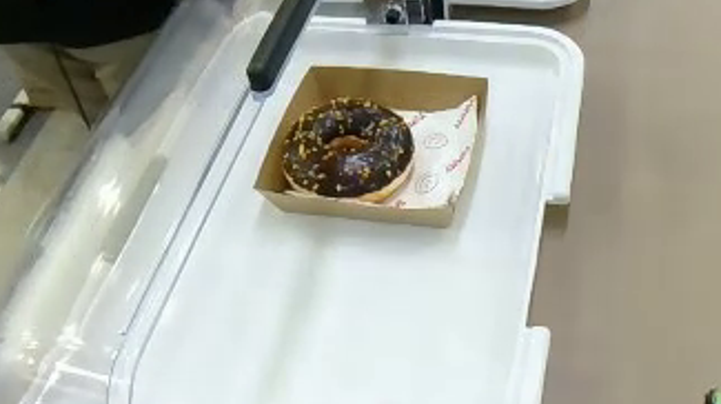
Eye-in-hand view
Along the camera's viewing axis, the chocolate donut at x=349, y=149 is 56.1 cm out.
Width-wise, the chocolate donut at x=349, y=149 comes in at 9.2 cm.
